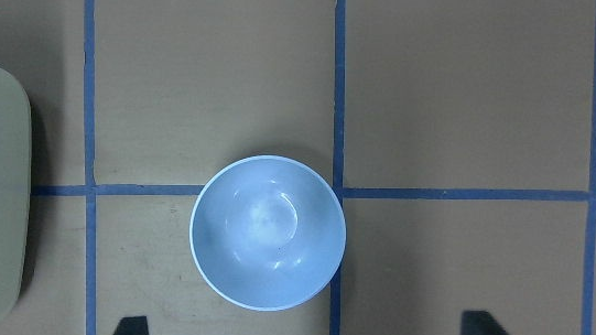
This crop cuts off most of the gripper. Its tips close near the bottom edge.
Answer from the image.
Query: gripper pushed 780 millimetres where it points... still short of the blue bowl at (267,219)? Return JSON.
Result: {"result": false}
